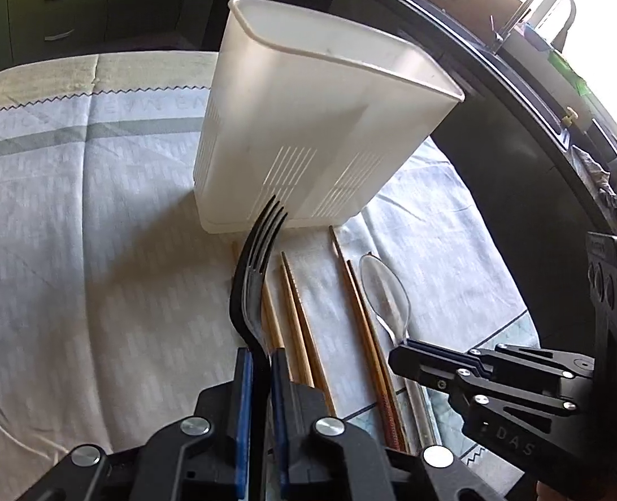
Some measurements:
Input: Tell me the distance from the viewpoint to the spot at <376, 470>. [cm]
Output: 6.4cm
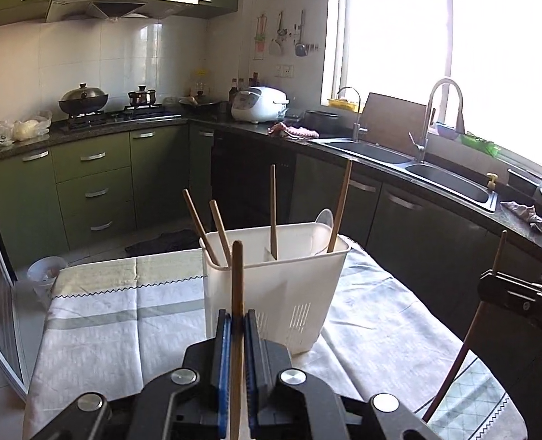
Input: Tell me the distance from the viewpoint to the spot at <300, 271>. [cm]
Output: 27.4cm
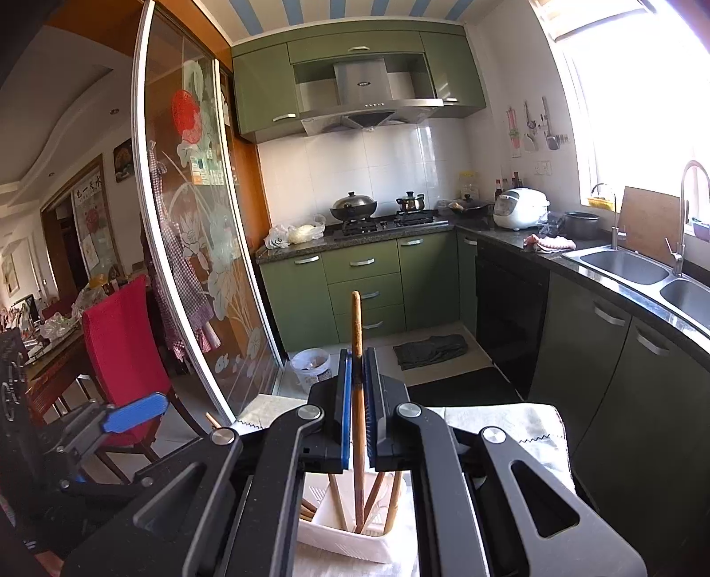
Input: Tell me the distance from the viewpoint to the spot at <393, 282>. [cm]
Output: 174.0cm
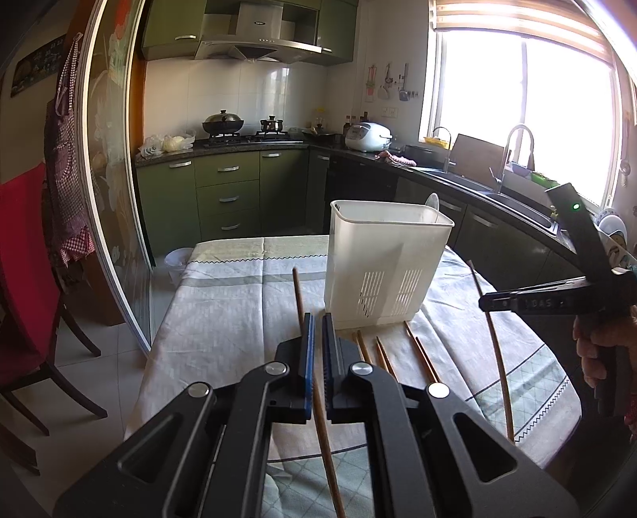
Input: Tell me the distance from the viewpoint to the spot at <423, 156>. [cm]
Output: 139.6cm
